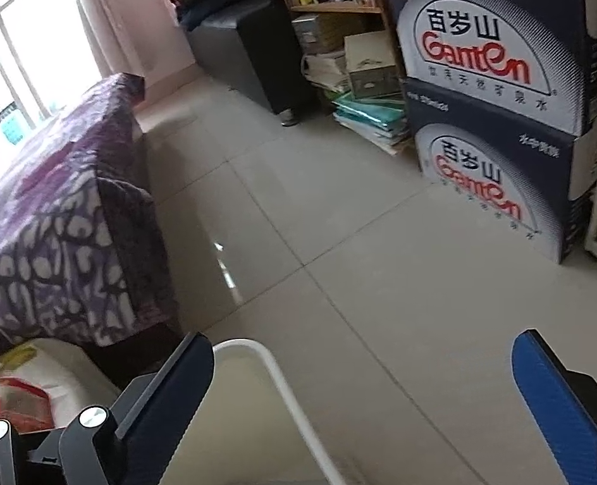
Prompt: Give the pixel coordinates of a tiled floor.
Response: x=365, y=261

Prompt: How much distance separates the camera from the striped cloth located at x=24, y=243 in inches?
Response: not visible

